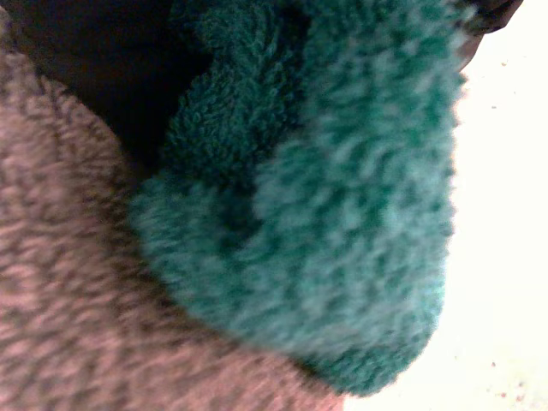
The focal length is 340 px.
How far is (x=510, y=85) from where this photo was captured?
513 millimetres

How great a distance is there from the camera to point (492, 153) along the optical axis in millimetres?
499

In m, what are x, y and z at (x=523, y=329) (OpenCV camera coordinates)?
(0.349, 0.175, 0.461)

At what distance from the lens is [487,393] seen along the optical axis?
0.45 metres

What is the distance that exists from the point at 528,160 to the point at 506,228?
108 millimetres

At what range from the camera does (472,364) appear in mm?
459

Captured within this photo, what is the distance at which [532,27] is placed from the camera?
0.52m

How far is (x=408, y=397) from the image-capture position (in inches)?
17.99

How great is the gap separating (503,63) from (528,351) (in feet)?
1.39

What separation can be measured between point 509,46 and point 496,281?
363mm

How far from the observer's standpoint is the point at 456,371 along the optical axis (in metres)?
0.46

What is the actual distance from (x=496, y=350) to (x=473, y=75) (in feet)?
1.33

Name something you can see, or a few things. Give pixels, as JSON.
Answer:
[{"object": "green cloth", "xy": [342, 215]}, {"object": "grey cloth", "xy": [60, 300]}]

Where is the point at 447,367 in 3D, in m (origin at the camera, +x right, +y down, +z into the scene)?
(0.243, 0.227, 0.460)

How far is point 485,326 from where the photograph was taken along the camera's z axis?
46.5cm
